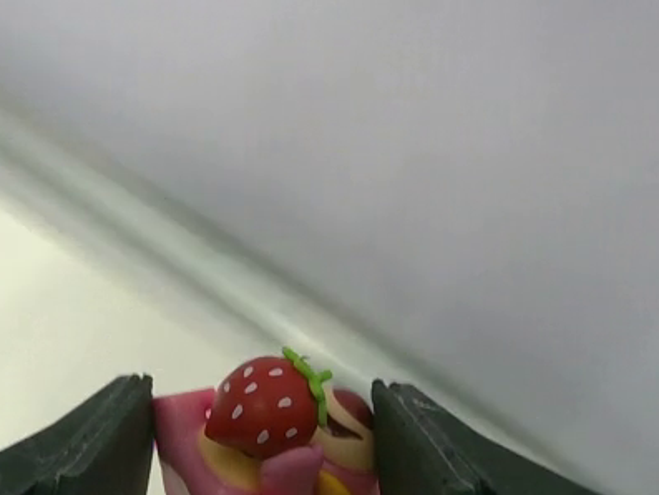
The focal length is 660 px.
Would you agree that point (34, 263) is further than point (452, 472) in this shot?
Yes

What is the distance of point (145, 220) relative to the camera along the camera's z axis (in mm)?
323

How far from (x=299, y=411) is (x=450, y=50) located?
4.42 inches

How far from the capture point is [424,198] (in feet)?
0.78

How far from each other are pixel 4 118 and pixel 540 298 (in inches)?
11.16

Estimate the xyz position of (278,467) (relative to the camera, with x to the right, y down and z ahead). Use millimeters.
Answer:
(-10, 41, 120)

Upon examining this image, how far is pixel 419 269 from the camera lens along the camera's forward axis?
27.3 cm

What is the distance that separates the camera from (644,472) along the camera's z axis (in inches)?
11.41

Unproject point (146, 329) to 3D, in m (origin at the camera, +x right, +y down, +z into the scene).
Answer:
(-0.081, 0.036, 0.282)

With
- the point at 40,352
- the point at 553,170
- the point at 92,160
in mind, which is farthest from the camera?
the point at 92,160

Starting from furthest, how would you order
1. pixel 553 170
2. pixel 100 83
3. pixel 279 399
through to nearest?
pixel 100 83 > pixel 553 170 > pixel 279 399

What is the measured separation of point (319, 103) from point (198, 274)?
0.387ft

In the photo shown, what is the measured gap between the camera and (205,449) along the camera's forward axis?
12.7 centimetres

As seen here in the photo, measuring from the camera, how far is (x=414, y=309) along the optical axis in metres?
0.30

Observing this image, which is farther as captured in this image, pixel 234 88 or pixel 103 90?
pixel 103 90

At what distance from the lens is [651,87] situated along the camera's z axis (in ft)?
0.53

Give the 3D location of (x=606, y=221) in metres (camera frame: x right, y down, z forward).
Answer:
(0.081, -0.007, 0.200)

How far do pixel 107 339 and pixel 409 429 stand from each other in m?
0.20

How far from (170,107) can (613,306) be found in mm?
195

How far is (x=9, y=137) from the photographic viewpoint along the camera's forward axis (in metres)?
0.33

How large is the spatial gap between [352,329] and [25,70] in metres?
0.22

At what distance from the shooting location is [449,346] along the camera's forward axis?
11.96 inches

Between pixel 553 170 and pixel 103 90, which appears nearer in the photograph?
pixel 553 170
